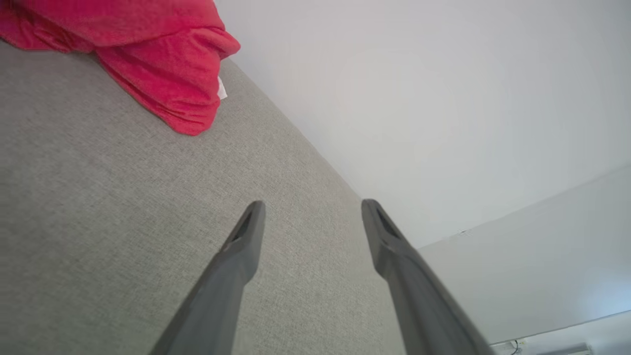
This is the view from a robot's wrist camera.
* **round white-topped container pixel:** not visible
* **closer one (the surface at (103,178), the surface at (343,281)):** surface at (103,178)
* **nearest pick (the surface at (285,263), the surface at (334,134)):** surface at (285,263)
* **red cloth visible:** yes
